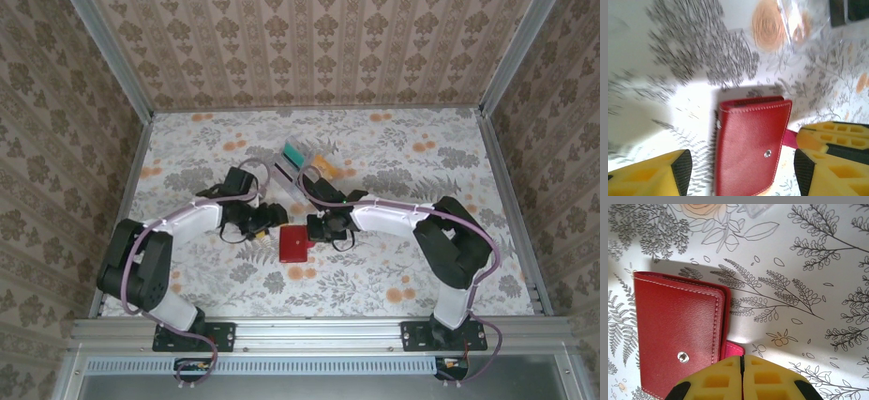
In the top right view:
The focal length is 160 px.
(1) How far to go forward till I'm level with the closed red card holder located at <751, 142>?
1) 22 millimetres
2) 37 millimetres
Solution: 2
